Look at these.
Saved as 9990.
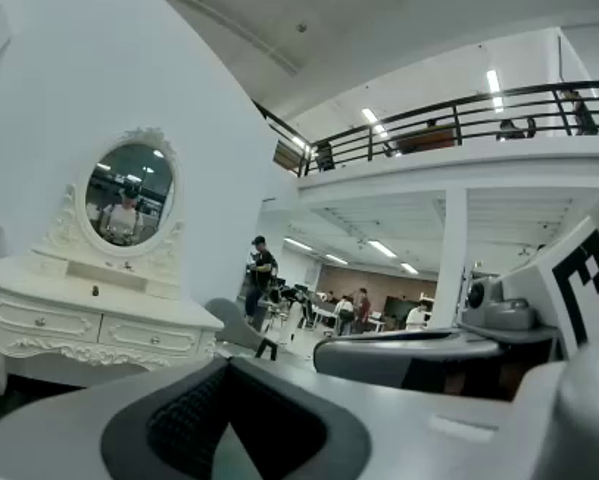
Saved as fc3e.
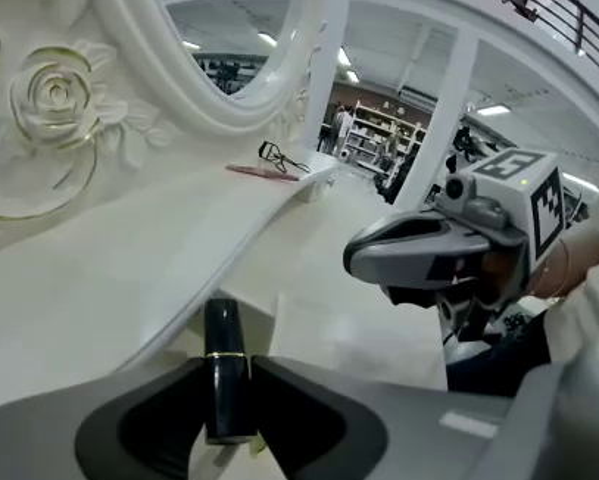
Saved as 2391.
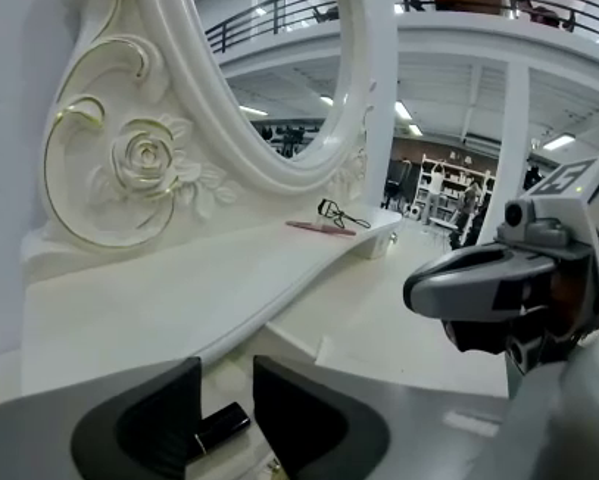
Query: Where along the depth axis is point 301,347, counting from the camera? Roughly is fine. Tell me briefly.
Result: 15 cm or so.
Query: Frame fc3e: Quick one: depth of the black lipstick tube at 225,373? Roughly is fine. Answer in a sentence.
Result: It's 9 cm away.
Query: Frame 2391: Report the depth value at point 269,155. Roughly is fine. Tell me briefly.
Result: Looks like 28 cm.
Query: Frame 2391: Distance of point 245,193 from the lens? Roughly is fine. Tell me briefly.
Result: 28 cm or so.
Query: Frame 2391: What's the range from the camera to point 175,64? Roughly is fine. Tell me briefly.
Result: 14 cm from the camera.
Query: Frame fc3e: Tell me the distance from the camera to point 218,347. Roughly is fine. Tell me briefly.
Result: 10 cm or so.
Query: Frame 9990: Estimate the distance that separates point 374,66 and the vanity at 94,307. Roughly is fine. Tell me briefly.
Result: 527 cm
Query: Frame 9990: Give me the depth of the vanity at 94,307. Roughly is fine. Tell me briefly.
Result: 50 cm or so.
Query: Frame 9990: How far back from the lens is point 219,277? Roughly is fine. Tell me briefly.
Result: Depth: 131 cm.
